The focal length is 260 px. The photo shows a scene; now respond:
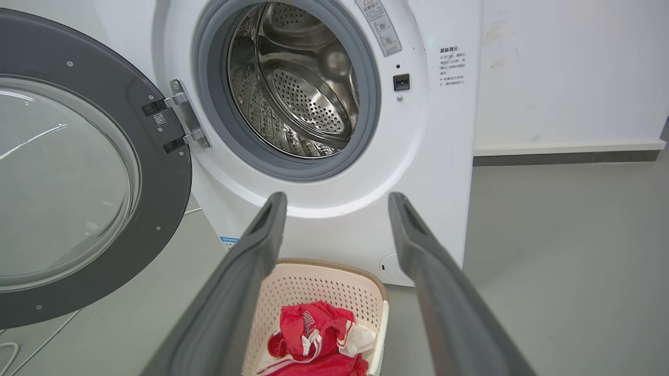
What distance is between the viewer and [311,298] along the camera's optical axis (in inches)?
24.17

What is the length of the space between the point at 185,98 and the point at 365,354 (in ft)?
1.99

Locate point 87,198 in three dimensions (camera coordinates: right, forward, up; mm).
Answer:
(-398, 407, -20)

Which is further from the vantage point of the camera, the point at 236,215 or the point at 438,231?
the point at 236,215

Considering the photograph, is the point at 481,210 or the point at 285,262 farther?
the point at 481,210

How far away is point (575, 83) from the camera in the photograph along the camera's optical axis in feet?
2.47

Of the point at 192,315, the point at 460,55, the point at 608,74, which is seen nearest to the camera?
the point at 192,315

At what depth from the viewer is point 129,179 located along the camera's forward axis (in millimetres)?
443

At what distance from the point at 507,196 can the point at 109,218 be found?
1.03 metres

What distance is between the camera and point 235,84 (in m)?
0.55

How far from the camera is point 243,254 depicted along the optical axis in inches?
3.14

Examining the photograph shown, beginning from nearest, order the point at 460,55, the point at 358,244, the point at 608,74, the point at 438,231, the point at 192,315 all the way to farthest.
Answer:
the point at 192,315 < the point at 460,55 < the point at 438,231 < the point at 358,244 < the point at 608,74

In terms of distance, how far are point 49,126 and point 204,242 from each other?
673 mm

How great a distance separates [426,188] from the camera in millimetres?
436

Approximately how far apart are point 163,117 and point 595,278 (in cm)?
96.2

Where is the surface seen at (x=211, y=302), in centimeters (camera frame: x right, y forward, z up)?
(-3.0, 6.4, -2.9)

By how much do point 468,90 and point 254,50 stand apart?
2.140ft

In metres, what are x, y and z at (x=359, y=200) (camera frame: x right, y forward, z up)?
(0.054, 0.507, -0.029)

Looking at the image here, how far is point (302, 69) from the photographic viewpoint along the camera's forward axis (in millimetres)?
784

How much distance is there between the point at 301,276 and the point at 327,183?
9.30 inches

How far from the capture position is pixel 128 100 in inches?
16.64

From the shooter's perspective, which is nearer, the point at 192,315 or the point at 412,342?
the point at 192,315

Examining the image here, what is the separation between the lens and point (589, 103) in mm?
767
